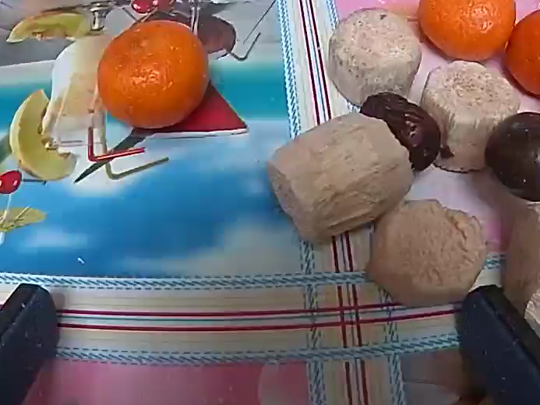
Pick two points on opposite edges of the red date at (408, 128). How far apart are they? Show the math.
Physical size ≈ 2.4 cm
Edges: (376, 94), (436, 157)
Size in pixels = √((436 − 376)² + (157 − 94)²) = 87 px
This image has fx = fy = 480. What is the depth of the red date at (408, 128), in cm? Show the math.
Depth = focal length × physical size ÷ size in pixels = 480 × 2.4 ÷ 87 = 13.2 cm
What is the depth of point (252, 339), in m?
0.11
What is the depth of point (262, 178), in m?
0.14
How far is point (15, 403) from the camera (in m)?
0.08
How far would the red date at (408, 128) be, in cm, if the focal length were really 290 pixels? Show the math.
Depth = focal length × physical size ÷ size in pixels = 290 × 2.4 ÷ 87 = 8.0 cm
